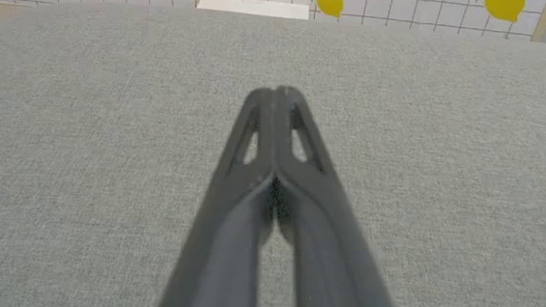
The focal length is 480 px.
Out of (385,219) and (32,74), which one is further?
(32,74)

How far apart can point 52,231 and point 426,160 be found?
8.06 inches

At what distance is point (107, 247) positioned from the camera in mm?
229

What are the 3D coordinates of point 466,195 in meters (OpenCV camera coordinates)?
(0.104, 0.022, 0.266)

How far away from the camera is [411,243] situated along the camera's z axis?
9.47 inches

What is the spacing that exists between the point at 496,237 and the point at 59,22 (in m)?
0.37

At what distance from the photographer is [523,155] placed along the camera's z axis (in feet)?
0.96

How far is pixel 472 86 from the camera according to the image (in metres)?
0.35

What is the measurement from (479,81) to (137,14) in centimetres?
29.2

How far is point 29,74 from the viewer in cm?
33.4

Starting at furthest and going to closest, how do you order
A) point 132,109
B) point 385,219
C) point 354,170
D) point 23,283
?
point 132,109, point 354,170, point 385,219, point 23,283

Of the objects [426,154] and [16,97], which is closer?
[426,154]

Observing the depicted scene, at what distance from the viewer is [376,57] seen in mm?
374

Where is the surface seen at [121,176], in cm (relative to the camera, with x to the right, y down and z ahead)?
(-8.3, 1.2, 26.0)

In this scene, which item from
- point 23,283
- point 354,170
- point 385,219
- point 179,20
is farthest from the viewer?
point 179,20

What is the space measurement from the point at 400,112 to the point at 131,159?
173mm

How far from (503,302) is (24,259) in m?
0.21

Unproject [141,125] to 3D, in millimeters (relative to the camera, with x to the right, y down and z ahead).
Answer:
(-82, -18, 292)

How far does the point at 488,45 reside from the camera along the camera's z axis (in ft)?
1.34

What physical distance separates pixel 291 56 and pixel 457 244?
18.5 centimetres

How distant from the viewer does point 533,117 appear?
12.74 inches

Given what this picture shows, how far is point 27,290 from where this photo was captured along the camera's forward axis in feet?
0.70

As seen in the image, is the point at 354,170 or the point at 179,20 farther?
the point at 179,20
